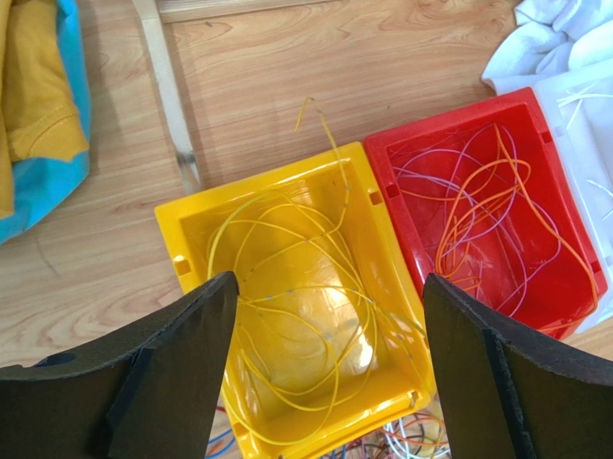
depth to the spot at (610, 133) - 32.9 cm.
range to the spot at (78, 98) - 26.7 cm.
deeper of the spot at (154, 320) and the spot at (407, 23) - The spot at (407, 23).
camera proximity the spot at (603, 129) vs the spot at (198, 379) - The spot at (198, 379).
